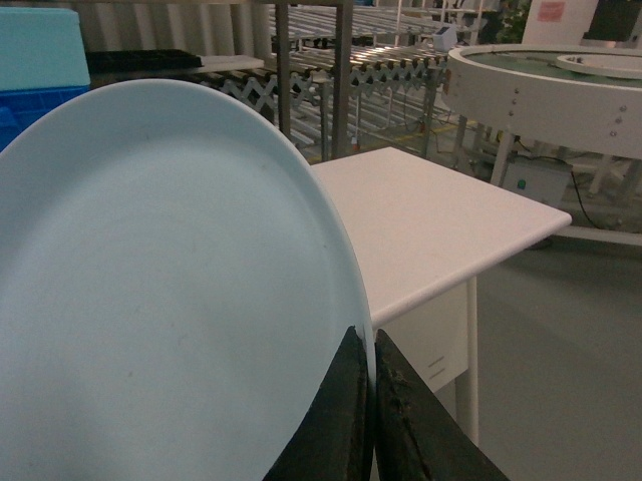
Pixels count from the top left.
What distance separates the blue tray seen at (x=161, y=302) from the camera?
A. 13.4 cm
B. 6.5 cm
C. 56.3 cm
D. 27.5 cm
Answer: A. 13.4 cm
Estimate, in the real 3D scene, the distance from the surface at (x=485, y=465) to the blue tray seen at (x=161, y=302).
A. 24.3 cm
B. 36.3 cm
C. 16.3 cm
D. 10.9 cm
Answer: D. 10.9 cm
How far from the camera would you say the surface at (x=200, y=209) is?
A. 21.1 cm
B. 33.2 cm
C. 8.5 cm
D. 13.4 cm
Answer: D. 13.4 cm
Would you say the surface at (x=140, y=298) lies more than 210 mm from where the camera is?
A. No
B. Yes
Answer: A. No
